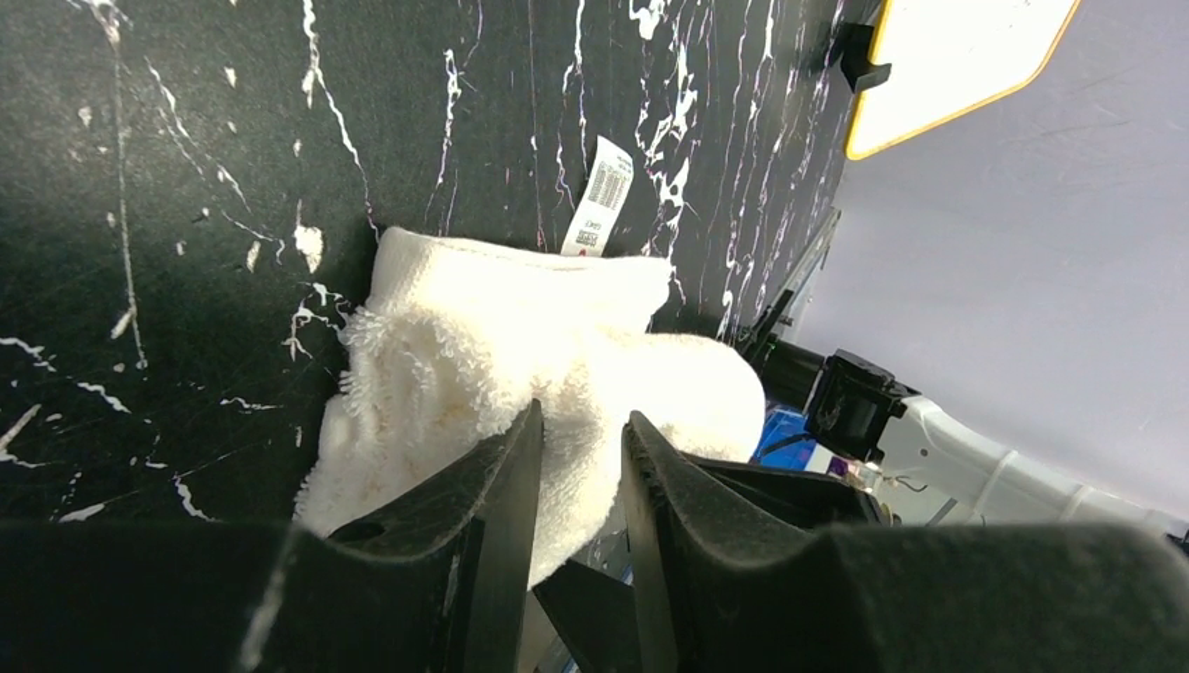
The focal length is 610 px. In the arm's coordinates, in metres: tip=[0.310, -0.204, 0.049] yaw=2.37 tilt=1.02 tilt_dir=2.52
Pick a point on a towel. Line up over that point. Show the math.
Towel: pixel (492, 325)
Spot straight below the gripper: (575, 418)
Error right in the picture ≈ -0.007 m
Error up in the picture ≈ 0.028 m
Picture right, in the arm's axes = (cos(yaw), sin(yaw)) = (cos(2.37), sin(2.37)) = (-0.717, 0.697)
Picture up, in the arm's axes = (-sin(yaw), cos(yaw)) = (-0.697, -0.717)
Move = error right × picture right + error up × picture up = -0.007 × (-0.717, 0.697) + 0.028 × (-0.697, -0.717) = (-0.014, -0.025) m
Target = tip + move = (0.310, -0.204) + (-0.014, -0.025) = (0.296, -0.229) m
Length of the move = √((-0.014)² + (-0.025)²) = 0.029 m
Lined up already (within 0.02 m)? 0.029 ≥ 0.02, so no
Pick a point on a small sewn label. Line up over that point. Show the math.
Small sewn label: pixel (609, 182)
Spot straight below the gripper: (575, 418)
Error right in the picture ≈ 0.080 m
Error up in the picture ≈ 0.017 m
Picture right, in the arm's axes = (cos(yaw), sin(yaw)) = (cos(2.37), sin(2.37)) = (-0.717, 0.697)
Picture up, in the arm's axes = (-sin(yaw), cos(yaw)) = (-0.697, -0.717)
Move = error right × picture right + error up × picture up = 0.080 × (-0.717, 0.697) + 0.017 × (-0.697, -0.717) = (-0.069, 0.044) m
Target = tip + move = (0.310, -0.204) + (-0.069, 0.044) = (0.241, -0.160) m
Length of the move = √((-0.069)² + 0.044²) = 0.082 m
Lined up already (within 0.02 m)? 0.082 ≥ 0.02, so no
